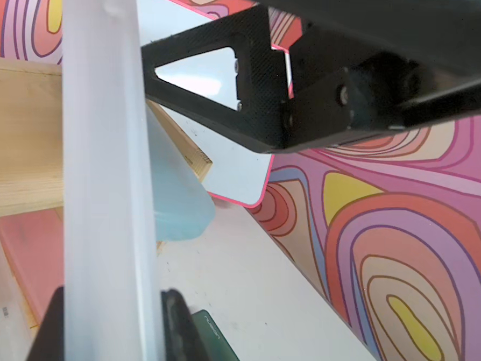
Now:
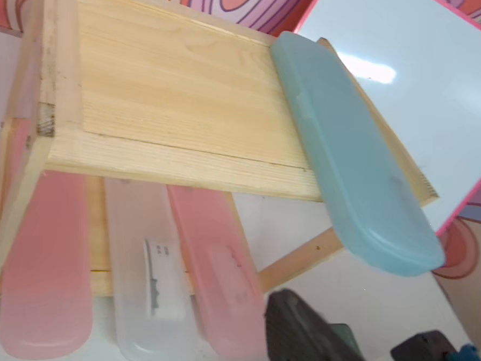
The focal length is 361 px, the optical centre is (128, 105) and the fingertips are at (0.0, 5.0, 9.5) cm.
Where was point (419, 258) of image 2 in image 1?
[196, 219]
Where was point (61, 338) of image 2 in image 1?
out of view
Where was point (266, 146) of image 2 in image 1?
[48, 161]
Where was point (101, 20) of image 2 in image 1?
out of view
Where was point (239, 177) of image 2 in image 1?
[14, 197]
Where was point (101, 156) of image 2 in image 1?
out of view
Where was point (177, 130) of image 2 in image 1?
out of view
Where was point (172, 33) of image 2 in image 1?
out of view
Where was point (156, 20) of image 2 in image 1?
out of view
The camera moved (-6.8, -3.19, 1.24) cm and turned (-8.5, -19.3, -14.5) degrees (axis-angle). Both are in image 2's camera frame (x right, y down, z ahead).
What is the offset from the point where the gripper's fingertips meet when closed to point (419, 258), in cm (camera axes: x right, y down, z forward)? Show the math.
In image 1: (196, 219)
Lens distortion: small
Without the rotation = (196, 219) rotated by (8.5, 19.3, 14.5) degrees = (301, 202)
Parallax in x = 301 − 419 = -118 px
Pixels from centre = 301 − 128 = 173 px
Depth = (focal length × move right − pixels from centre × move ahead) / parallax = (361 × (-6.8) − 173 × 1.24) / (-118) = (-2454.8 − 214.52) / (-118) = -2669.32 / (-118) = 22.6 cm
Right of the camera ≈ 18.3 cm
Down from the camera ≈ 8.9 cm
From the fingertips = (right, down, depth) − fingertips = (18.3, 8.9, 22.6) − (0.0, 5.0, 9.5) = (18.3, 3.9, 13.1) cm
Between the fingers? no
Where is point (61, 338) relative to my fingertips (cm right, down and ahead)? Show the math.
In image 1: out of view, so can't triangulate
Depth ≈ 28.7 cm
Right of the camera ≈ -5.3 cm
Down from the camera ≈ 17.3 cm
From the fingertips = (right, down, depth) − fingertips = (-5.3, 17.3, 28.7) − (0.0, 5.0, 9.5) = (-5.3, 12.3, 19.2) cm
Between the fingers? no
